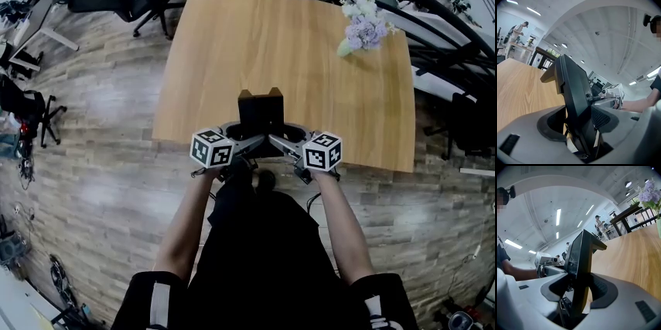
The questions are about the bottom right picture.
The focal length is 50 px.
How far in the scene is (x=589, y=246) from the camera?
10.2 cm

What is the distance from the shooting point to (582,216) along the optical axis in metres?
4.73

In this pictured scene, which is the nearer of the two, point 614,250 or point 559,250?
point 614,250

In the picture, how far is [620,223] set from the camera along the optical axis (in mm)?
1491

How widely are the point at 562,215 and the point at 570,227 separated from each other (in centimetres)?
228.3

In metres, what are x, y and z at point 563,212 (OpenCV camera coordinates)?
(-1.119, -2.506, 2.916)

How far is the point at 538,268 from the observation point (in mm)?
139

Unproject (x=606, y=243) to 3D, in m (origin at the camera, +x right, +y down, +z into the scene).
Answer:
(0.441, -0.076, 0.719)

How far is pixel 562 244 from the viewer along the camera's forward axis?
530.2cm

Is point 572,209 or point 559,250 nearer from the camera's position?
point 572,209

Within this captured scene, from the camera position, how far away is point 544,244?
4.34 m

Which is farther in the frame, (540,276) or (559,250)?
(559,250)

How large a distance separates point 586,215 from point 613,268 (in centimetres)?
596.9

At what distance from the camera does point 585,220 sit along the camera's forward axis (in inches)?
212.16

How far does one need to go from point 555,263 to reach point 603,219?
17.579ft

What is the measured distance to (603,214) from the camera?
3.77 meters

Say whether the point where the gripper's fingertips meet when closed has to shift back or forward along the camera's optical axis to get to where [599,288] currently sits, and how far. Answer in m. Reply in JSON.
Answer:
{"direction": "back", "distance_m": 0.048}

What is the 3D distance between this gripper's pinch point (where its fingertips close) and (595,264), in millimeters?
406

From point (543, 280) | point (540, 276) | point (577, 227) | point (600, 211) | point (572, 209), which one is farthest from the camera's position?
point (577, 227)

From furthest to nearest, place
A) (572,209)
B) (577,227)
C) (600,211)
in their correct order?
1. (577,227)
2. (600,211)
3. (572,209)

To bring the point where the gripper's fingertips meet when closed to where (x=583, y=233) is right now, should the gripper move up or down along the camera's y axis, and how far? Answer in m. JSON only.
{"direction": "up", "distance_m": 0.088}

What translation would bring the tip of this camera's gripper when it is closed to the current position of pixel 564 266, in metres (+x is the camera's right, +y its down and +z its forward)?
(-0.031, -0.004, 0.019)

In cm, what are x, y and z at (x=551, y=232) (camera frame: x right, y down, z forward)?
(-254.3, -144.0, 397.6)

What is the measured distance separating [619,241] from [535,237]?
447.5 centimetres

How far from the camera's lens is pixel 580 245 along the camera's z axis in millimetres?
100

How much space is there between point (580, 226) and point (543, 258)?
650.4cm

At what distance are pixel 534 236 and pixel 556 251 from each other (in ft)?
8.74
